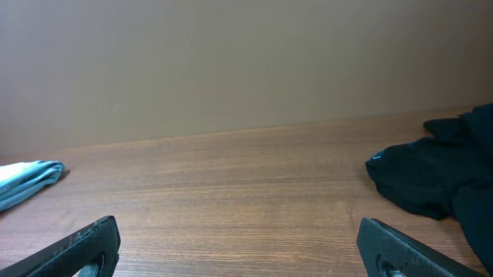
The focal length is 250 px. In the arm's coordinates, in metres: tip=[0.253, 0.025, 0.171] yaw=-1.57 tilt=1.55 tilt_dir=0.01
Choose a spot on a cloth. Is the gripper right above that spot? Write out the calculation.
Cloth: at (430, 173)
Going straight down, the gripper lands: below the image
Error right in the image ≈ 0.238 m
Error up in the image ≈ 0.227 m
Image right, in the arm's axes = (cos(yaw), sin(yaw)) = (cos(-1.57), sin(-1.57)) = (0.001, -1.000)
Image up, in the arm's axes = (-sin(yaw), cos(yaw)) = (1.000, 0.001)
Move = error right * image right + error up * image up = 0.238 * (0.001, -1.000) + 0.227 * (1.000, 0.001) = (0.227, -0.238) m
Goal = tip + move = (0.253, 0.025) + (0.227, -0.238) = (0.480, -0.213) m
Length of the move = sqrt(0.227^2 + (-0.238)^2) = 0.329 m
Lined up (within 0.02 m)? 0.329 >= 0.02, so no
